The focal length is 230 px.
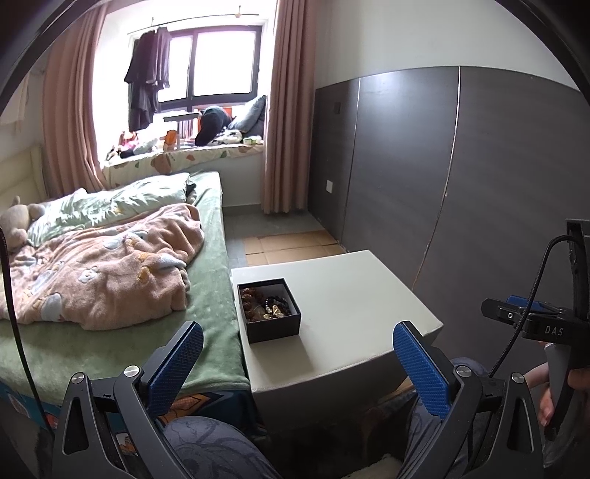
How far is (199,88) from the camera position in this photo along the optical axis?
195.1 centimetres

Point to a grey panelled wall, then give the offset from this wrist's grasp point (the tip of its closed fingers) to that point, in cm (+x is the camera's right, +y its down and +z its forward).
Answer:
[479, 177], offset (62.2, -30.3, 42.1)

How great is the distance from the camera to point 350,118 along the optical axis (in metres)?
1.231

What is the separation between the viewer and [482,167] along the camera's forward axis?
530 mm

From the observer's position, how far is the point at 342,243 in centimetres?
160.5

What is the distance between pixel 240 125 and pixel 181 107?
101.1cm

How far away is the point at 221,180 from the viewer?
1.795 meters

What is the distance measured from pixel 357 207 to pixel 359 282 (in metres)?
0.894

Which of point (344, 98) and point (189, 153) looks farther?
point (189, 153)

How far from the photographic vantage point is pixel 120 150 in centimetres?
159.8

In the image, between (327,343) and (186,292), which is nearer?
(327,343)

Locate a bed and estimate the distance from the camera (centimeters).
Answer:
(122, 258), 47.9 centimeters

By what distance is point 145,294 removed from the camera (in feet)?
1.293

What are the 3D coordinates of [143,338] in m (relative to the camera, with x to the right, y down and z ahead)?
(-0.316, 0.170, 0.368)

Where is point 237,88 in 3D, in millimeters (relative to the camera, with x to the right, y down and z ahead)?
(-712, -2012, 2103)

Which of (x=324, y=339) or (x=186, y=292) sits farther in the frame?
(x=186, y=292)

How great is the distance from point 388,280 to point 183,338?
581 mm

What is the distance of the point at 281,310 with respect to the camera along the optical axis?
452mm

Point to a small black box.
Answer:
[273, 326]

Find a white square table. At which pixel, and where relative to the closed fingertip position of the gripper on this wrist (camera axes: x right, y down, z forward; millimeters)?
(354, 295), offset (141, 61, 406)

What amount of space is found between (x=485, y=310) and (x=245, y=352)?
1.234ft
